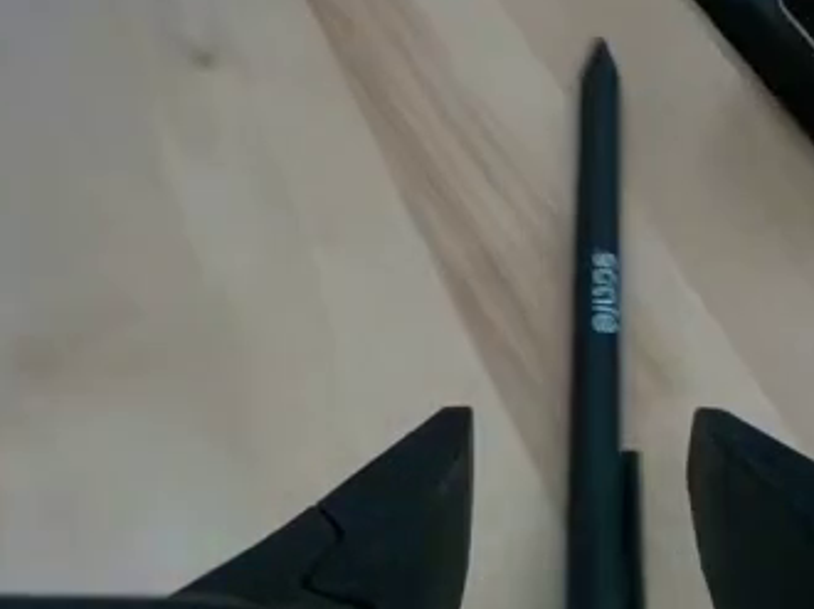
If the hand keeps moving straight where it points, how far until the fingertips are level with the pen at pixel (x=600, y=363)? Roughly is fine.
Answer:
4 centimeters.
